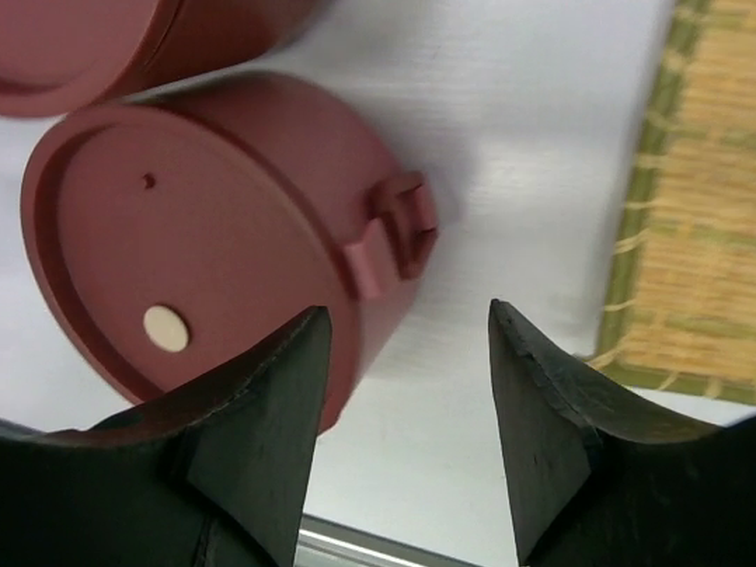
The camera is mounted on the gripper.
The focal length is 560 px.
Q: gripper axis vs the red lid at column 174, row 249: inside 5 cm?
A: No.
Q: What advance is still needed to bring the fingertips level with the red lid at column 174, row 249 in centimetres?
A: Approximately 5.0 cm.
